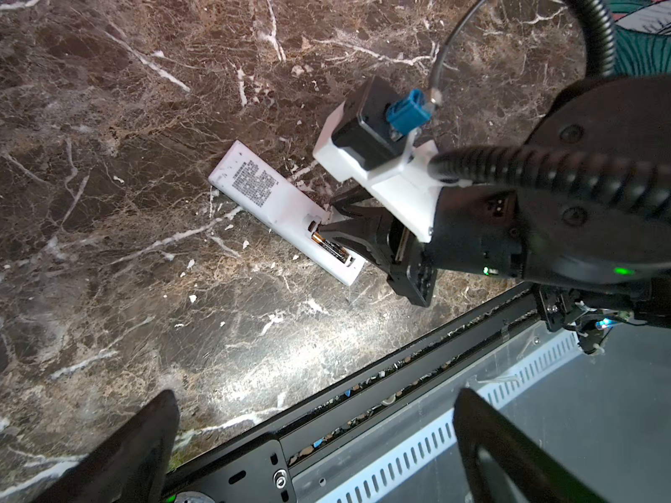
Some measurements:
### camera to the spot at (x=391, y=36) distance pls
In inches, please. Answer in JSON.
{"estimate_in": 15.1}

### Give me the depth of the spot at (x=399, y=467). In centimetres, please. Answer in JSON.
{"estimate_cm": 33.8}

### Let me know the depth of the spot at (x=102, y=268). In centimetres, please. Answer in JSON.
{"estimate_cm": 23.4}

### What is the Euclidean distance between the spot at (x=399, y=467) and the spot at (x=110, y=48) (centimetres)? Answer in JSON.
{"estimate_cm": 51.0}

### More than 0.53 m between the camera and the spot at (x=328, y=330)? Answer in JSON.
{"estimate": false}

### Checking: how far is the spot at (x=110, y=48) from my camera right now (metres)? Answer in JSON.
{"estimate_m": 0.245}

